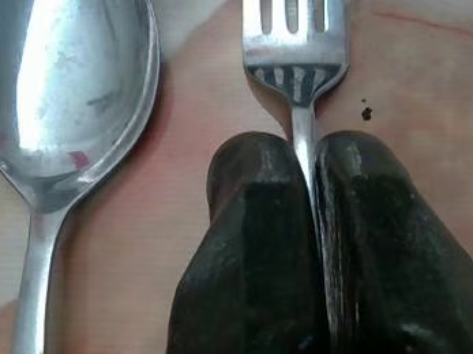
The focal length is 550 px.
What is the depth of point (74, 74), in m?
0.109
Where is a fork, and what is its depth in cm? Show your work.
Location: (303, 61)
Edges: (243, 52), (348, 52)
Size in the image = 348 - 243 = 105 px
True size: about 2.2 cm
Depth = focal length * true size / size in the image = 550 * 2.2 / 105 = 11.5 cm
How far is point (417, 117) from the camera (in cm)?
11.1
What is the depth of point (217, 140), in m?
0.109
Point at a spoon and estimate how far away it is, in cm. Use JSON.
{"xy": [64, 46], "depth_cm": 11.5}
